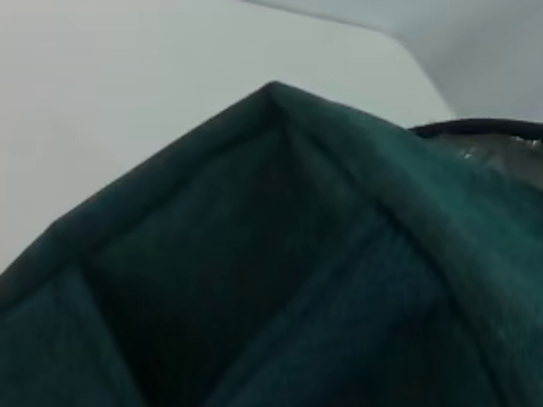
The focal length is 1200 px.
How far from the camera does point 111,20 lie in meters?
0.568

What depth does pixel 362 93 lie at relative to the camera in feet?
2.496

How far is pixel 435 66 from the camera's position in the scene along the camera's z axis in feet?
3.368

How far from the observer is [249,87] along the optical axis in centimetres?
63.9

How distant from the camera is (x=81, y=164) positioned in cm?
47.4

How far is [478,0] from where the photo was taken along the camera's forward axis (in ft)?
3.077

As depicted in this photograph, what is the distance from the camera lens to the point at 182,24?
0.623 m
